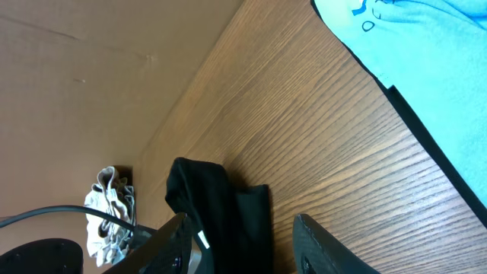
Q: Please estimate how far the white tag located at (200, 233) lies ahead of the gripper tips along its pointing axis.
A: Roughly 18.7cm
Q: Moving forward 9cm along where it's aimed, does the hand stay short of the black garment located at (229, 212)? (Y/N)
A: Y
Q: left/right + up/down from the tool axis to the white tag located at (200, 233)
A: Left 5.9cm and down 19.8cm
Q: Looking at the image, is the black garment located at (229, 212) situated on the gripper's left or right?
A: Left
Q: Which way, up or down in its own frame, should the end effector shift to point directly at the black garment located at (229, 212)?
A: Down
